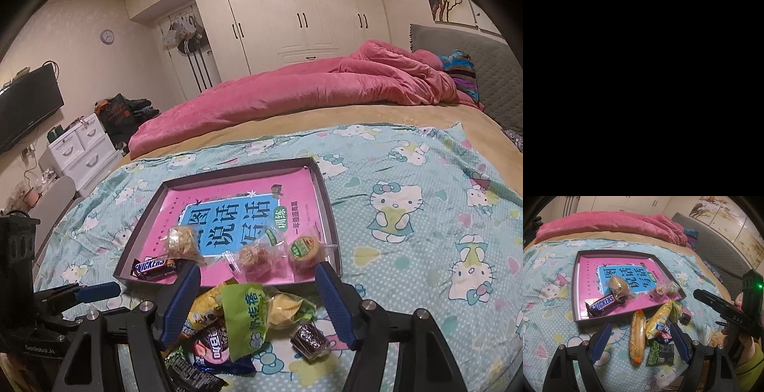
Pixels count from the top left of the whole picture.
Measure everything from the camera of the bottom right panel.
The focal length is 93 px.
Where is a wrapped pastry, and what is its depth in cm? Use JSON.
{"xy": [618, 286], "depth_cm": 18.3}
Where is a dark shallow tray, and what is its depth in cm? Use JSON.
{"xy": [575, 289], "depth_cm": 16.6}
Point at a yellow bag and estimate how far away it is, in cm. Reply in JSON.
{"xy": [658, 321], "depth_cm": 17.6}
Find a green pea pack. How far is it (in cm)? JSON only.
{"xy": [661, 354], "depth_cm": 15.3}
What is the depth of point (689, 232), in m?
1.201
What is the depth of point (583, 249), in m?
0.268
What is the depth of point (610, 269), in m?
0.258
